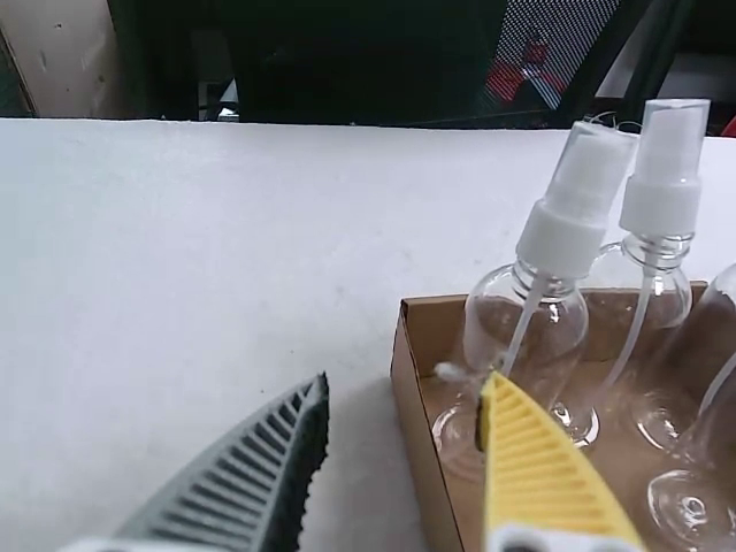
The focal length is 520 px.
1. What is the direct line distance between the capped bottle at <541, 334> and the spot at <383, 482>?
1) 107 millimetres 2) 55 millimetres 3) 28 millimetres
1
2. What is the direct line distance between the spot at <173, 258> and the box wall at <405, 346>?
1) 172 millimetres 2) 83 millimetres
1
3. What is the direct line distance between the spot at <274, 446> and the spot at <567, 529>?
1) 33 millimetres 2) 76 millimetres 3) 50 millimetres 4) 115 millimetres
3
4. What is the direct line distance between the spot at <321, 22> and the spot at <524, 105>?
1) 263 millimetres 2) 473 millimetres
1
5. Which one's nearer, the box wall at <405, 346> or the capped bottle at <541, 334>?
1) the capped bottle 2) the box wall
1
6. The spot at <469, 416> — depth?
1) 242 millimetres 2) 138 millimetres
1
